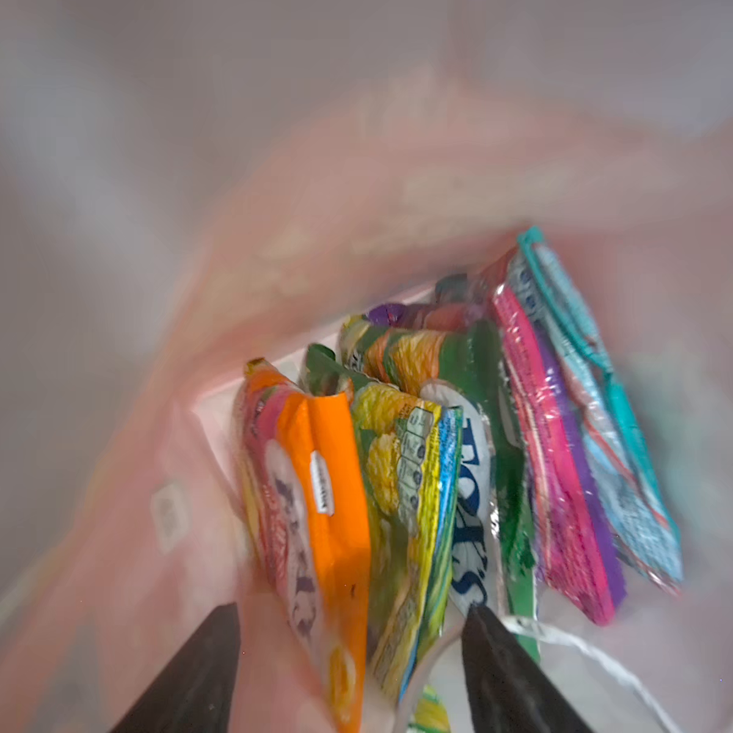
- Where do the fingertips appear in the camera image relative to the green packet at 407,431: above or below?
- below
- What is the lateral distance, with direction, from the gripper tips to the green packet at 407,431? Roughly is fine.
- 2 centimeters right
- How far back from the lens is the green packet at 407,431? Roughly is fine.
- 15 centimeters
